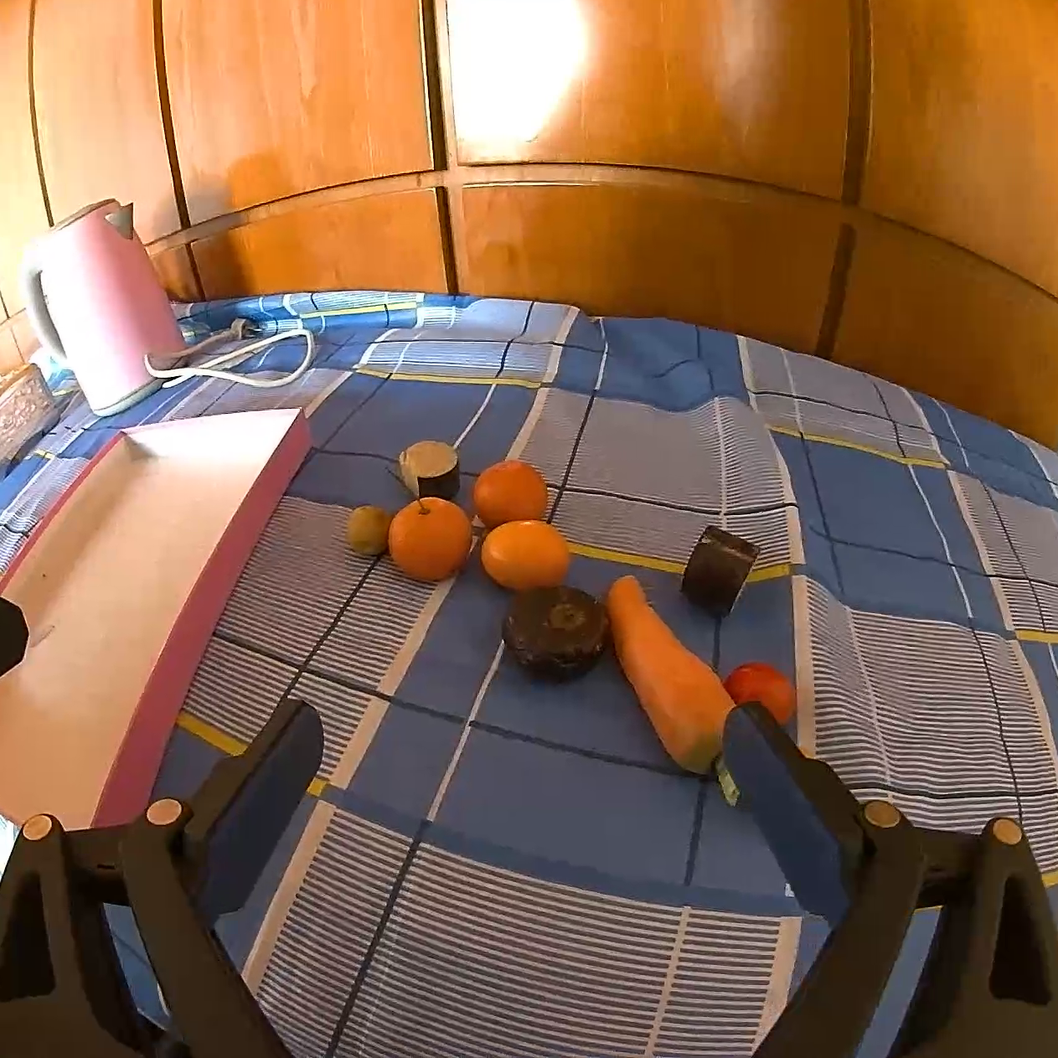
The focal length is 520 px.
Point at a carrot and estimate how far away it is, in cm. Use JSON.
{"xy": [683, 700], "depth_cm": 17.4}
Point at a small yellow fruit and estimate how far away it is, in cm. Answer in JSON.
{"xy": [367, 526], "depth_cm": 25.3}
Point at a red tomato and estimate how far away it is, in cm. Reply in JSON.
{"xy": [753, 681], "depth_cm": 18.0}
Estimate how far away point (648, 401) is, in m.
0.362
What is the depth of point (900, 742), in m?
0.168
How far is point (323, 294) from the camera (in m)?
0.510
